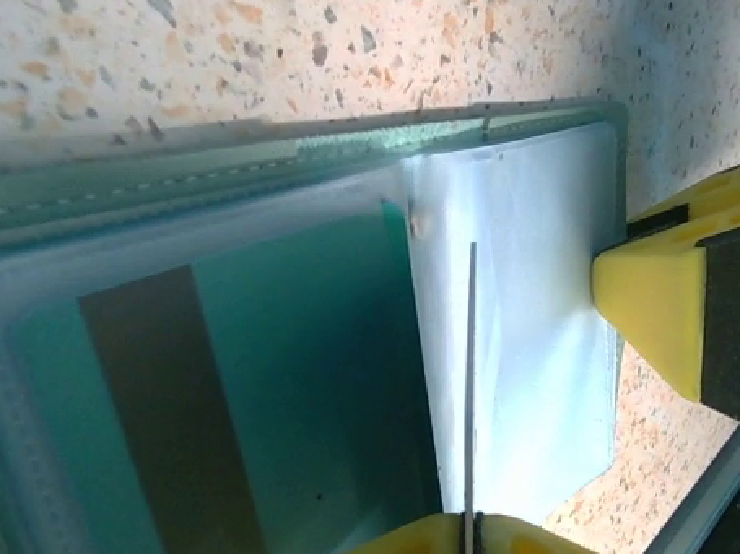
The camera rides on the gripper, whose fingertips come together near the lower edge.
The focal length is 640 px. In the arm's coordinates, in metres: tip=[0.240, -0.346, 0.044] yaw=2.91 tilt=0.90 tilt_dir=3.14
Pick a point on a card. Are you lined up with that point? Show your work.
Card: at (472, 385)
Going straight down, the gripper lands at: (365, 495)
Offset right in the picture ≈ 0.024 m
Offset up in the picture ≈ 0.013 m
Picture right, in the arm's axes = (cos(yaw), sin(yaw)) = (cos(2.91), sin(2.91)) = (-0.973, 0.230)
Picture up, in the arm's axes = (-sin(yaw), cos(yaw)) = (-0.230, -0.973)
Move = offset right × picture right + offset up × picture up = 0.024 × (-0.973, 0.230) + 0.013 × (-0.230, -0.973) = (-0.026, -0.007) m
Goal = tip + move = (0.240, -0.346) + (-0.026, -0.007) = (0.214, -0.353) m
Length of the move = √((-0.026)² + (-0.007)²) = 0.027 m
Lined up (within 0.02 m)? 0.027 ≥ 0.02, so no
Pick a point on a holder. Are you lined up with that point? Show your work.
Holder: at (531, 272)
Going straight down, the gripper lands at: (365, 495)
Offset right in the picture ≈ 0.047 m
Offset up in the picture ≈ 0.031 m
Picture right, in the arm's axes = (cos(yaw), sin(yaw)) = (cos(2.91), sin(2.91)) = (-0.973, 0.230)
Picture up, in the arm's axes = (-sin(yaw), cos(yaw)) = (-0.230, -0.973)
Move = offset right × picture right + offset up × picture up = 0.047 × (-0.973, 0.230) + 0.031 × (-0.230, -0.973) = (-0.053, -0.019) m
Goal = tip + move = (0.240, -0.346) + (-0.053, -0.019) = (0.187, -0.365) m
Length of the move = √((-0.053)² + (-0.019)²) = 0.056 m
Lined up (within 0.02 m)? 0.056 ≥ 0.02, so no
